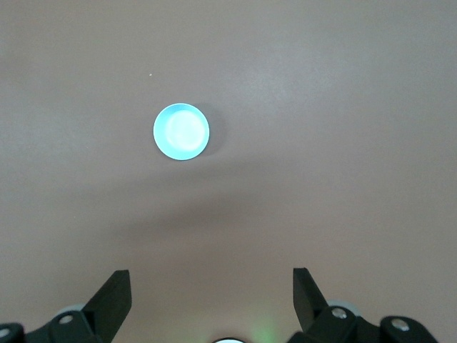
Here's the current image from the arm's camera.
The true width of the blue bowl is 12 cm.
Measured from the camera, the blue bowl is 61 cm away.
